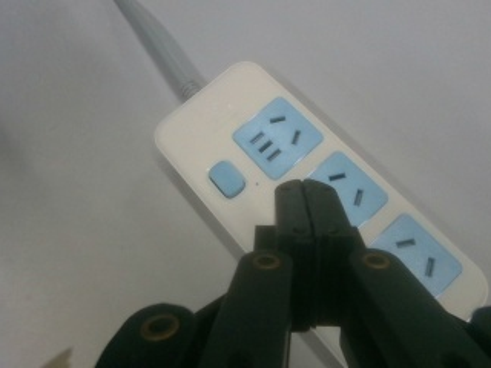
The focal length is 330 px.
(1) From the camera, how far is the strip?
Solution: roughly 17.3 centimeters
(2) Let me know the depth of the blue switch.
Solution: roughly 16.1 centimeters
(3) How wide must the gripper open to fit around the blue switch?
Solution: roughly 1.9 centimeters
